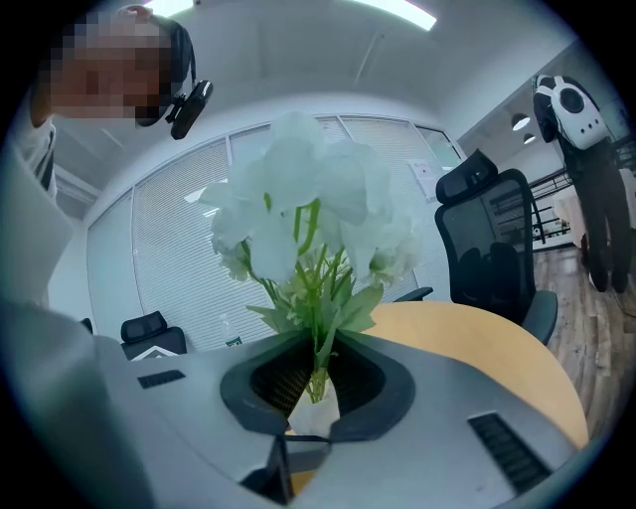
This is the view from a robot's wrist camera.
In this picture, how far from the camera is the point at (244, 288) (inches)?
35.8 inches.
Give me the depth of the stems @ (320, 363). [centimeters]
9.7 centimeters.
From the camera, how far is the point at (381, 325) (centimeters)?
50.6 centimeters.
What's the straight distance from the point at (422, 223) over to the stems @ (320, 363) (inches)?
60.3 inches.
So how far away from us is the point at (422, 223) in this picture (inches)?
48.4 inches.
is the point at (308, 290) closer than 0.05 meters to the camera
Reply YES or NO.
NO.
